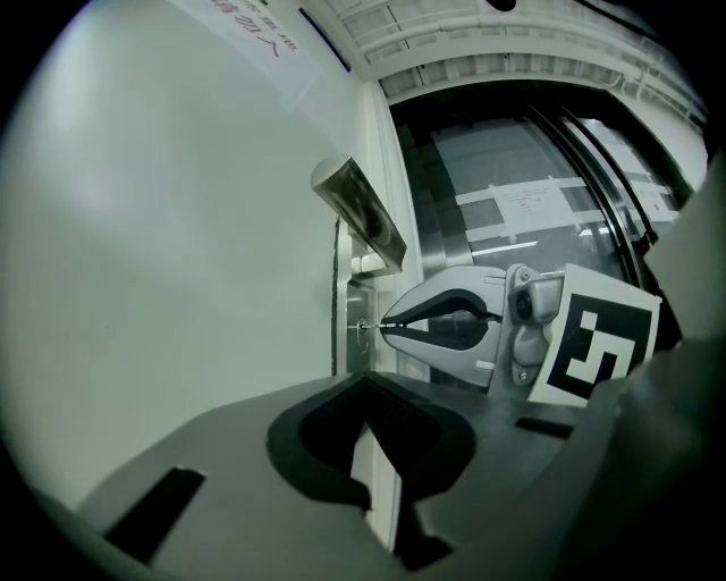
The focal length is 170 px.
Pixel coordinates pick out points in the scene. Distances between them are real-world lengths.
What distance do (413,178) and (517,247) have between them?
470 millimetres

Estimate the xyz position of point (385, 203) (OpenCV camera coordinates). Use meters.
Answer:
(0.039, -0.146, 0.270)

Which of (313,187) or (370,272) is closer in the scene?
(313,187)

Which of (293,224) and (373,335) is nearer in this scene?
(293,224)

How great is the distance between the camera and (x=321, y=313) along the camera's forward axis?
0.481 feet

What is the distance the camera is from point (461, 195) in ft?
1.996

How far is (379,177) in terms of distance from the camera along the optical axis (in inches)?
11.30

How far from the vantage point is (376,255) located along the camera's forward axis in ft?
0.574

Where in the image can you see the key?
(374, 326)

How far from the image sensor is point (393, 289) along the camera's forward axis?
9.25 inches

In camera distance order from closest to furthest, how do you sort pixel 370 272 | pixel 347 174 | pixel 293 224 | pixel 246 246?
pixel 347 174 < pixel 246 246 < pixel 293 224 < pixel 370 272

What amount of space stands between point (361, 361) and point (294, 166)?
202 millimetres

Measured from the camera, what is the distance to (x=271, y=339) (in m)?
0.101

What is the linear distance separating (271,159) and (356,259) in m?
0.121

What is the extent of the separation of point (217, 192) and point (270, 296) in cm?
7.3

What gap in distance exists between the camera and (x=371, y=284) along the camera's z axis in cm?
20.9

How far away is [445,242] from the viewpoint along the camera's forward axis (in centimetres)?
60.0

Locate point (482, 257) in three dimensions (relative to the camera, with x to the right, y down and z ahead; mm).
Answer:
(428, -116, 529)
